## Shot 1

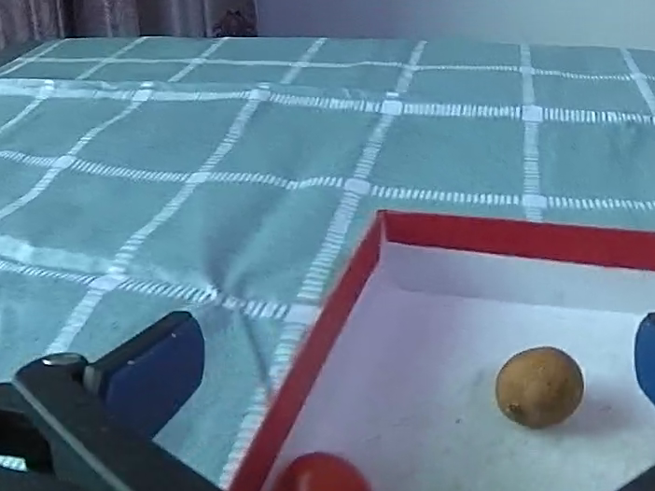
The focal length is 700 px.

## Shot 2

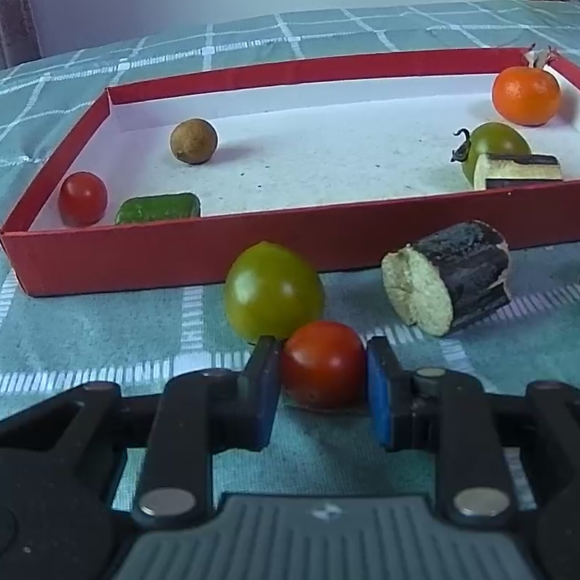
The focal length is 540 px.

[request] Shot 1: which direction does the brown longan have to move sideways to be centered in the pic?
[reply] left
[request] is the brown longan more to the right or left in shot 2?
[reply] left
